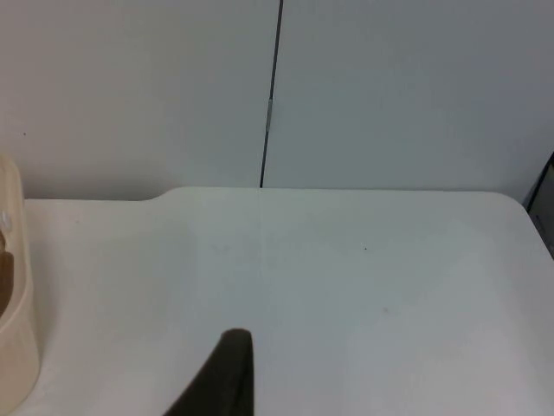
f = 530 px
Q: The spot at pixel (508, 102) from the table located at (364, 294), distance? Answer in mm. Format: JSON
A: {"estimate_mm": 301}
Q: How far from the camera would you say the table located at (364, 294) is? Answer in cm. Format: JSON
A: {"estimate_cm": 62.1}
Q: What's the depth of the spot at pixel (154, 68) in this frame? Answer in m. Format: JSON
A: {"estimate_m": 0.588}
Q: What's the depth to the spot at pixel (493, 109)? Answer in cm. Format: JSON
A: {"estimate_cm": 67.0}
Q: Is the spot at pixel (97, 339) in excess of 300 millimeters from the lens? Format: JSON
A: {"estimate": true}
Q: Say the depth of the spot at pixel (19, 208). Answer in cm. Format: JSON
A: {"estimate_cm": 47.7}
